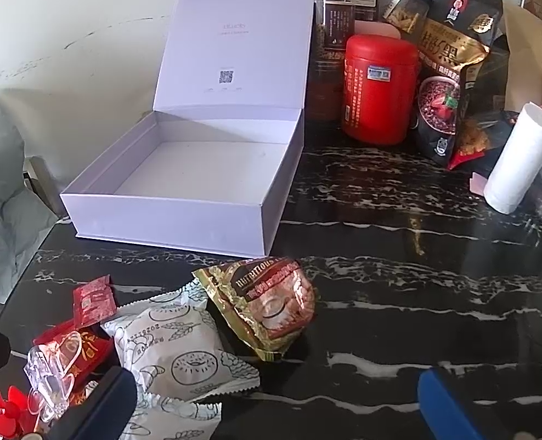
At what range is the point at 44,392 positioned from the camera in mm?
163

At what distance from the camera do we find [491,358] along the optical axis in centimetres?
20.7

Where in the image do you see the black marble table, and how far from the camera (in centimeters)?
(390, 275), 28.0 centimeters

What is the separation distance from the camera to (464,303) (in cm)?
25.1

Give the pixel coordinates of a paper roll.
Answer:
(521, 166)

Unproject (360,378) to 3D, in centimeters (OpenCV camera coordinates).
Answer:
(6.2, 10.8, 20.8)

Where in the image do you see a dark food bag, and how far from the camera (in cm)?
[461,67], 36.4 cm

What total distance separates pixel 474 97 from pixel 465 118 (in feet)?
0.168

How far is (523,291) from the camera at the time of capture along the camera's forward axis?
10.03 inches

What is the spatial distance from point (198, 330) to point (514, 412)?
9.40 inches

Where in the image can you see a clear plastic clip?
[52,374]

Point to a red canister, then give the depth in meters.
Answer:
(382, 89), 0.412 meters

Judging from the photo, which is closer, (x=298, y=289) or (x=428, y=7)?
(x=298, y=289)

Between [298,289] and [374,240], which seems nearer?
[298,289]

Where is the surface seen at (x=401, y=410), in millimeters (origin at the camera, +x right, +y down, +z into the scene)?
(88, 124, 186)

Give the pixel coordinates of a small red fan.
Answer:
(6, 410)

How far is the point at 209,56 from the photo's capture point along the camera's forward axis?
1.493 ft

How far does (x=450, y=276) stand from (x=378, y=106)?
258mm

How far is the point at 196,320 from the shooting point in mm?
210

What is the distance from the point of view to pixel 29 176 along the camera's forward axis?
2.695 feet

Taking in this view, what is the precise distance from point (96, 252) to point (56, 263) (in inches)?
2.01

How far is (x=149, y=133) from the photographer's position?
46.6 centimetres
